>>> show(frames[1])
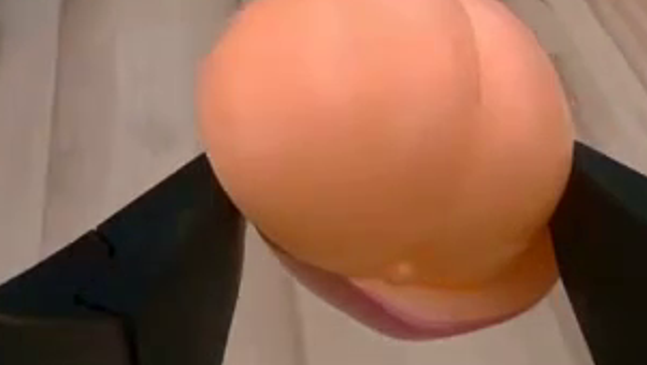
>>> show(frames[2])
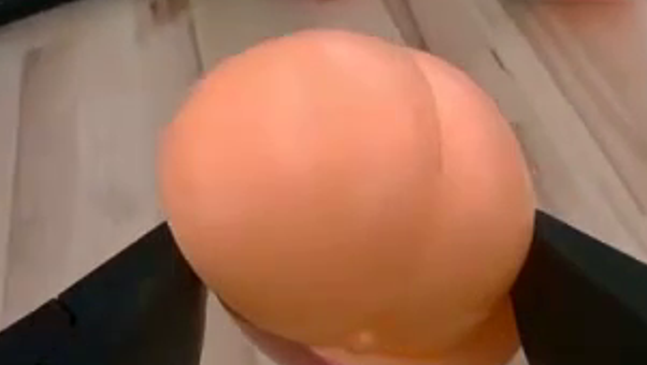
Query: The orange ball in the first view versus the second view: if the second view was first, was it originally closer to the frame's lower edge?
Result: yes
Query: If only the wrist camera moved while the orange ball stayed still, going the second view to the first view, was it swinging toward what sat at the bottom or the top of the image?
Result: the bottom
